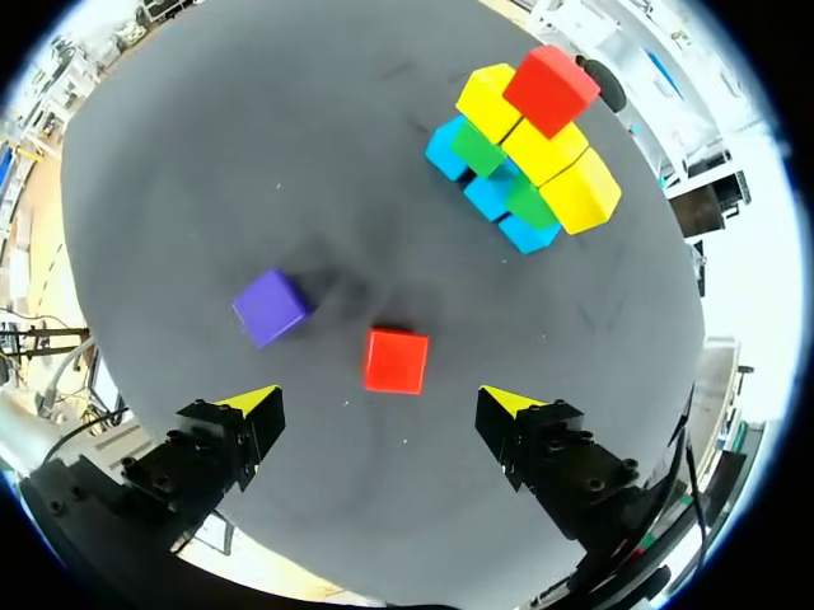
- Grasp planning: width of the loose red cube at pixel 396,360 in inches?
- 1.2 inches
- In the actual world, the purple cube at pixel 270,306 is how far from the loose red cube at pixel 396,360 in inches?
- 2.7 inches
- distance camera the loose red cube at pixel 396,360
[inches]
- 5.2 inches
- The purple cube at pixel 270,306 — depth in inches?
- 4.9 inches
